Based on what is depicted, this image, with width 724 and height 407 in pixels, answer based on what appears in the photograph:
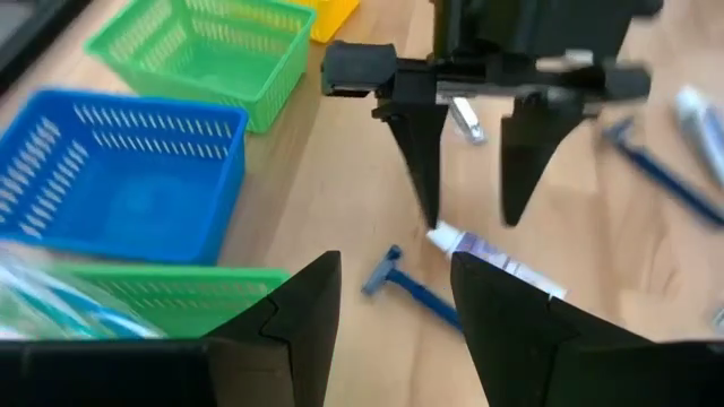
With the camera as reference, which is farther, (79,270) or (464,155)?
(464,155)

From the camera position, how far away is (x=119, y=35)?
29.5cm

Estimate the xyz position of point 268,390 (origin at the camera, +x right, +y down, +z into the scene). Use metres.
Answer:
(-0.014, 0.026, 0.052)

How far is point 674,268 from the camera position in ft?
0.881

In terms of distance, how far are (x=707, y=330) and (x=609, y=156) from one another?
0.481 ft

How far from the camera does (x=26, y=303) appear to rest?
6.65 inches

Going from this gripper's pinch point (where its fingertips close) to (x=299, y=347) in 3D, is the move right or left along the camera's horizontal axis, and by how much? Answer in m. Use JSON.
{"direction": "left", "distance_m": 0.022}

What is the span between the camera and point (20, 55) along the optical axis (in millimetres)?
332

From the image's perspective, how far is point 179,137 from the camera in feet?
0.909

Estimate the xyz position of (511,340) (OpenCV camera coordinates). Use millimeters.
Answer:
(28, 26, 71)

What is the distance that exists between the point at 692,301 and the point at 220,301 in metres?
0.323

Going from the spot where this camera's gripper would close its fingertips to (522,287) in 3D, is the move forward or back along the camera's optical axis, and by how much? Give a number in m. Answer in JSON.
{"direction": "back", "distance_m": 0.031}

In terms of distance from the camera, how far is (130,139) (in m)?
0.284

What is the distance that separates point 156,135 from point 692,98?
460 mm

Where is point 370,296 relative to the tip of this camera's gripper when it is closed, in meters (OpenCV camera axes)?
(-0.006, 0.042, 0.142)

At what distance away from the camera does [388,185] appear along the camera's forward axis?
295 millimetres

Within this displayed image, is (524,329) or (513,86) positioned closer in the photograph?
(524,329)

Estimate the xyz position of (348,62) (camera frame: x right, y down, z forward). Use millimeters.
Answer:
(-7, -67, 170)

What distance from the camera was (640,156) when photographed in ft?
1.021

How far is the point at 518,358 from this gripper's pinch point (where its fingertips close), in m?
0.046

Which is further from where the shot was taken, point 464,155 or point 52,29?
point 52,29

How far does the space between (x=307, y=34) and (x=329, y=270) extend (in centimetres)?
26.9

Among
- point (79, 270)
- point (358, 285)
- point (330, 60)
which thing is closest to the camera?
point (330, 60)

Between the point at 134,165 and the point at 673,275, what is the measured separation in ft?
1.378

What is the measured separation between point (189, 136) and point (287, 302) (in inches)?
9.59

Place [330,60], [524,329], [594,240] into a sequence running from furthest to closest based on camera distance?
[594,240] → [330,60] → [524,329]

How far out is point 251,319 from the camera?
6.7 cm
